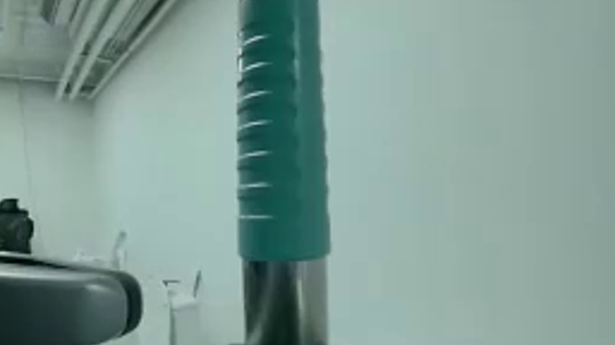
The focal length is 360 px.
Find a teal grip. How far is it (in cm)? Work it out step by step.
Pixel: (278, 99)
Edges: (237, 90), (321, 87)
Size in pixels = √((321 − 237)² + (90 − 87)²) = 84 px
Actual size ≈ 2.3 cm
Distance from the camera = focal length × actual size ÷ size in pixels = 360 × 2.3 ÷ 84 = 9.9 cm
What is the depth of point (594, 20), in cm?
60.9
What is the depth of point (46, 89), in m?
3.807
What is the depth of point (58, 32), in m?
2.963
